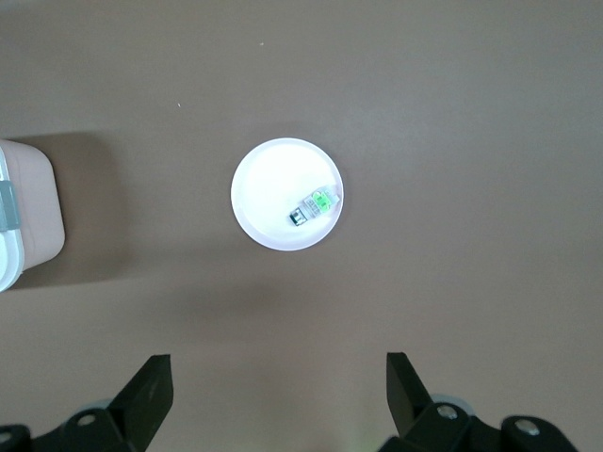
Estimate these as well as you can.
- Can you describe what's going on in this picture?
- Seen from above, a small clear and green object sits on a round white plate on a plain grey-brown surface, with part of a pale container at the left and two black gripper fingers at the bottom.
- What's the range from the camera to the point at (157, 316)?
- 646 millimeters
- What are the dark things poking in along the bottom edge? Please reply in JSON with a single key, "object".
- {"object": "black gripper fingers"}
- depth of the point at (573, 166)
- 604 millimeters
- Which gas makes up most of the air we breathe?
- Nitrogen
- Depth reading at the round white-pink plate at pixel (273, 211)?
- 611 millimeters
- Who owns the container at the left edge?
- The photo can't tell.
